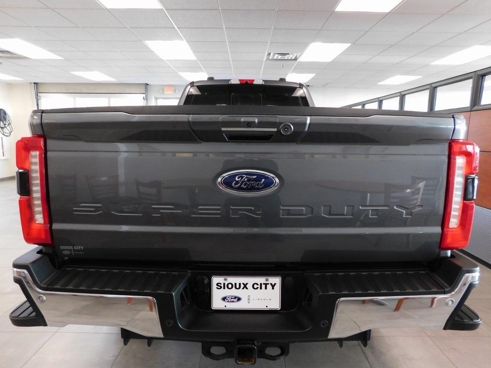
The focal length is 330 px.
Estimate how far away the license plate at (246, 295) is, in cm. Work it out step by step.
Endpoints: (211, 292), (281, 292)
True size ≈ 30.8 cm
Size in pixels = 281 - 211 = 70 px
Distance = focal length × true size / size in pixels = 330 × 30.8 / 70 = 145.2 cm
